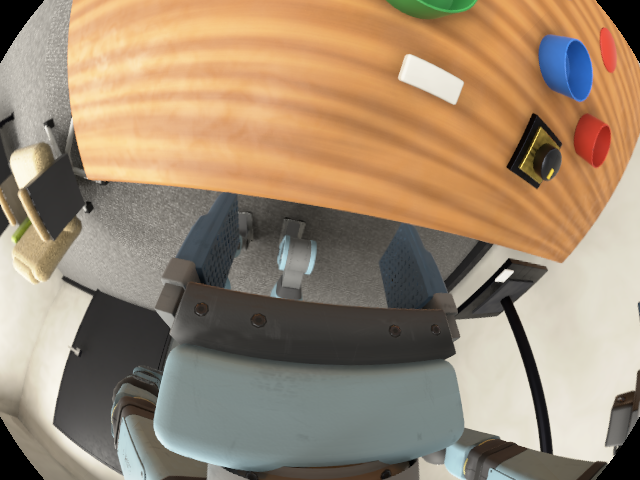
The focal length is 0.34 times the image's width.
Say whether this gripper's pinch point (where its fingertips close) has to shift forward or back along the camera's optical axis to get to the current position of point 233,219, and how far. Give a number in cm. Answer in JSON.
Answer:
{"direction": "back", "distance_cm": 2.1}

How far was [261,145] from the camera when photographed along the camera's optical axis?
9.19 inches

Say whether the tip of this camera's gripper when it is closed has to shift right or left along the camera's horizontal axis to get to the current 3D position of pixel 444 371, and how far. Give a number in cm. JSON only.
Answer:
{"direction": "right", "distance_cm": 4.3}

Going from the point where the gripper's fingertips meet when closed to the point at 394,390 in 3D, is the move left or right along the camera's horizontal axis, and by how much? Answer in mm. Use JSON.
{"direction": "right", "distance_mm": 23}

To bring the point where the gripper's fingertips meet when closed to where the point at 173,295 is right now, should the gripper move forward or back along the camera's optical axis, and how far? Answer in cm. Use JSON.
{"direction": "back", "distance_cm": 6.8}

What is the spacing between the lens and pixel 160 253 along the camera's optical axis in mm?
1469

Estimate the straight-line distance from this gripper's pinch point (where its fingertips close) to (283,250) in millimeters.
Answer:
631

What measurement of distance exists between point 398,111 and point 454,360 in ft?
6.503

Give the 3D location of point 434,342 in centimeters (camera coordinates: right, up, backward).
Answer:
(4.0, -3.6, -6.4)

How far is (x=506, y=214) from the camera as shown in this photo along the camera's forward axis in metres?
0.295

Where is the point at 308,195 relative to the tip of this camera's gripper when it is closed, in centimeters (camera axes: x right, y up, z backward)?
(-1.3, 5.3, -15.2)

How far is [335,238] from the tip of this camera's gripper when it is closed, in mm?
1229

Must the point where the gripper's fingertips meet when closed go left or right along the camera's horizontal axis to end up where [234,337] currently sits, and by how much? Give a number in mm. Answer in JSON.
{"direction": "left", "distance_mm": 22}

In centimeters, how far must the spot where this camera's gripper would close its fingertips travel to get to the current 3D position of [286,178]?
15.7

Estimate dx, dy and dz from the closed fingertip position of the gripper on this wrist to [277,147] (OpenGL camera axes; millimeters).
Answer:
(-47, 102, -105)

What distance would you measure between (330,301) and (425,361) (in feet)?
6.205

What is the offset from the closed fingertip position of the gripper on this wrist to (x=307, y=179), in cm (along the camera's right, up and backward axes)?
(-1.4, 7.0, -13.5)

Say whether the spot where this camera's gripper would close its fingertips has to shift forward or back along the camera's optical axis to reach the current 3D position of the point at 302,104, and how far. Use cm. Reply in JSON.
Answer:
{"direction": "forward", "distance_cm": 7.0}

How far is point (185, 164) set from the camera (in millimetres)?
243

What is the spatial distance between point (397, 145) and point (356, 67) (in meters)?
0.102
